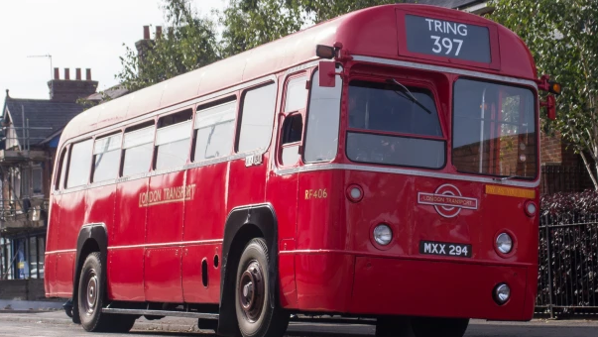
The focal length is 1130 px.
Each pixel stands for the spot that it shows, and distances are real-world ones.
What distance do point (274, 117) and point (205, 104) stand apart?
218cm

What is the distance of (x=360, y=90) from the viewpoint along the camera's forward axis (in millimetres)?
11006

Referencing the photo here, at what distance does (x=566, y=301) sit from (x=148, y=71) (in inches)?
715

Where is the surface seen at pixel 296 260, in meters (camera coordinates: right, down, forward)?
(-0.03, 0.91, 11.14)

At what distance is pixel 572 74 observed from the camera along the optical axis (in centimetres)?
1713

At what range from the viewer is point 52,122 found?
5561cm

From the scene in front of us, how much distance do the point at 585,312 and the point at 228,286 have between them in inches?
245

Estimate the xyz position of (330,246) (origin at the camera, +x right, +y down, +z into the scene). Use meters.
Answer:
(0.30, 0.74, 10.69)

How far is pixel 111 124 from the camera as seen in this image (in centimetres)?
1709

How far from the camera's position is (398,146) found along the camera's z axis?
11056mm

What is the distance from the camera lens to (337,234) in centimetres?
1069

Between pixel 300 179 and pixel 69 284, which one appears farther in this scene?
pixel 69 284

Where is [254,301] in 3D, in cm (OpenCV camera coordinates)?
(-48, 142, 1201)

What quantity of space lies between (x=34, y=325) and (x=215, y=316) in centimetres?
1014

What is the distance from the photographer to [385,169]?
10909mm

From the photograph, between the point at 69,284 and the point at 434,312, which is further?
the point at 69,284

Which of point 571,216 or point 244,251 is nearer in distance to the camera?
point 244,251

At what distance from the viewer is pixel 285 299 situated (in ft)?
37.2

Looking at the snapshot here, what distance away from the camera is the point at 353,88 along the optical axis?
11.0 meters

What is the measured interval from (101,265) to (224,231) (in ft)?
14.8

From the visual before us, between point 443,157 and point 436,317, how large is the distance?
188 cm
